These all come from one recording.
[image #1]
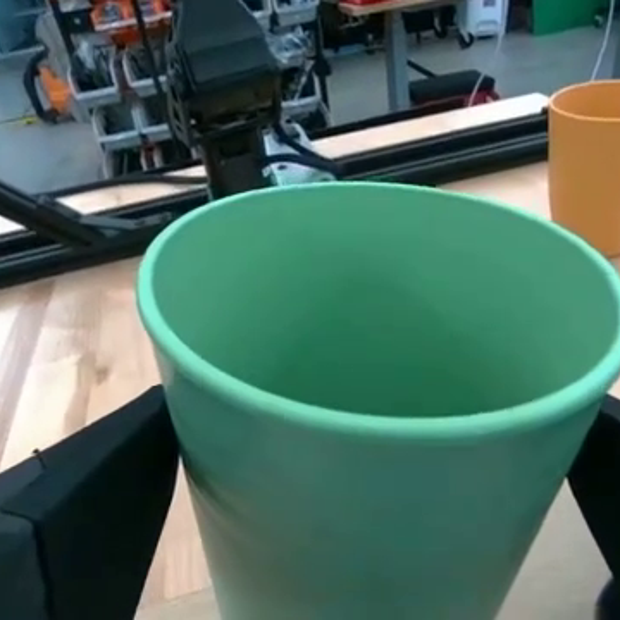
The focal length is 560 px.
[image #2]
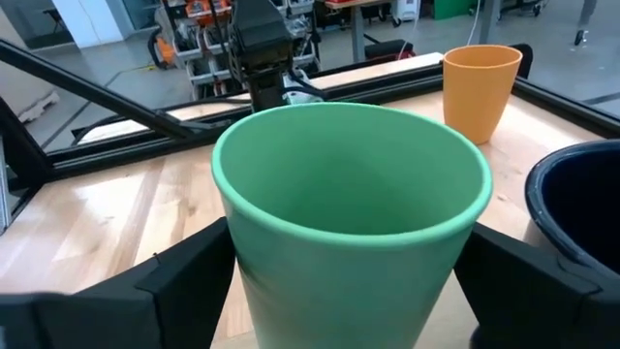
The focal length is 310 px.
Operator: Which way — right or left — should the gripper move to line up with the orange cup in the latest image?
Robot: right
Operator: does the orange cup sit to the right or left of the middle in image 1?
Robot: right
